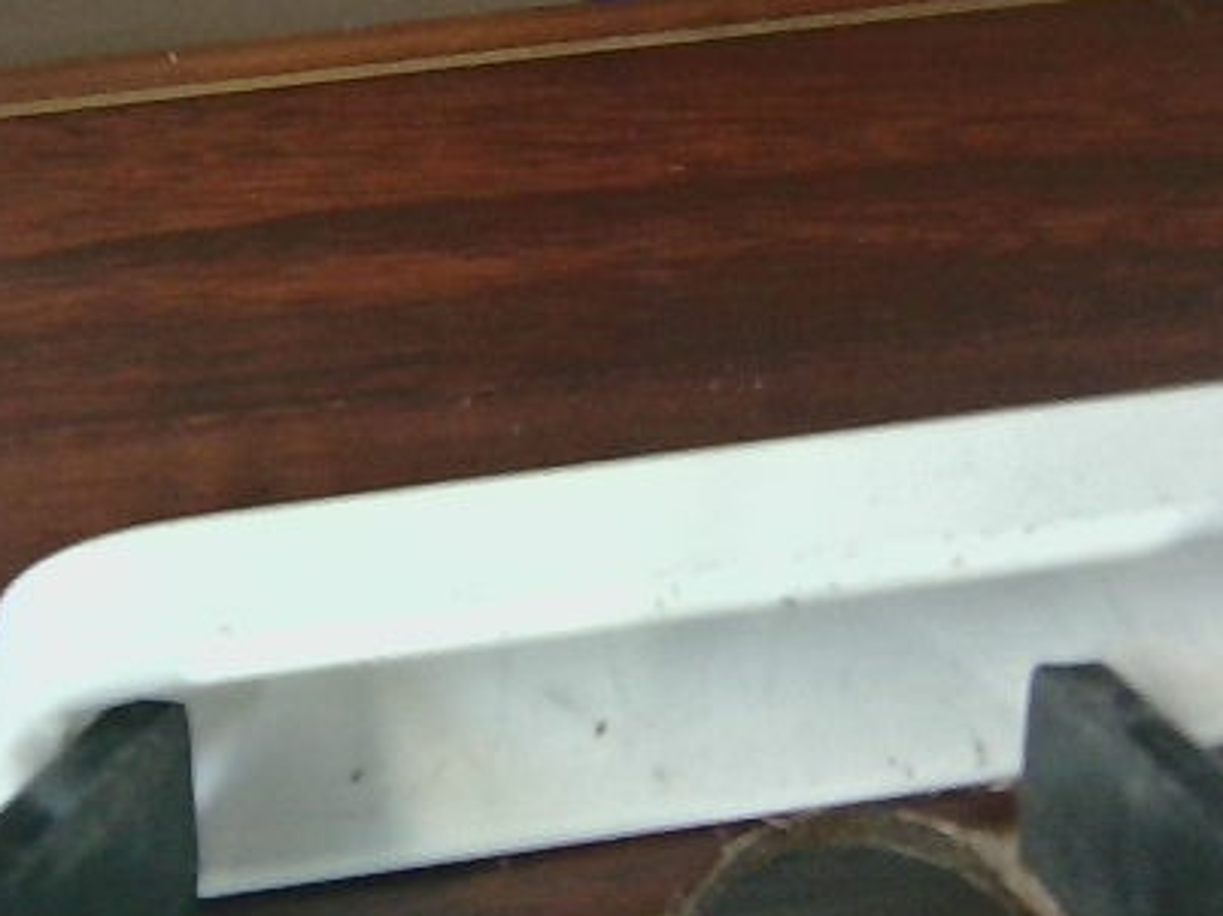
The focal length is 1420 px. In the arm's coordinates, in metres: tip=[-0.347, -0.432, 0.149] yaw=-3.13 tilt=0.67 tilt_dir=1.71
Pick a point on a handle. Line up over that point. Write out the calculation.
Handle: pixel (714, 608)
Where the gripper would land: (588, 603)
Offset right in the image ≈ 0.014 m
Offset up in the image ≈ 0.000 m
Image right, in the arm's axes = (cos(yaw), sin(yaw)) = (cos(-3.13), sin(-3.13)) = (-1.000, -0.012)
Image up, in the arm's axes = (-sin(yaw), cos(yaw)) = (0.012, -1.000)
Move = offset right × image right + offset up × image up = 0.014 × (-1.000, -0.012) + 0.000 × (0.012, -1.000) = (-0.014, 0.000) m
Goal = tip + move = (-0.347, -0.432) + (-0.014, 0.000) = (-0.361, -0.432) m
Distance to move = √((-0.014)² + 0.000²) = 0.014 m
Lined up before moving (within 0.02 m)? 0.014 < 0.02, so yes
